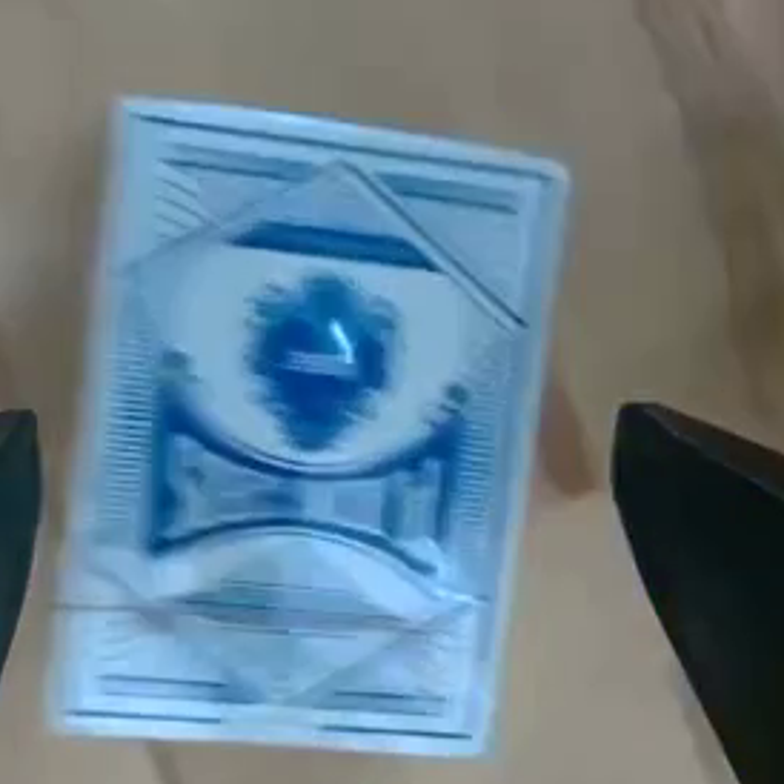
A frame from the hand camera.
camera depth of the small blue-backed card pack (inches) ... 5.1
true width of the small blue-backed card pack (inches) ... 2.5
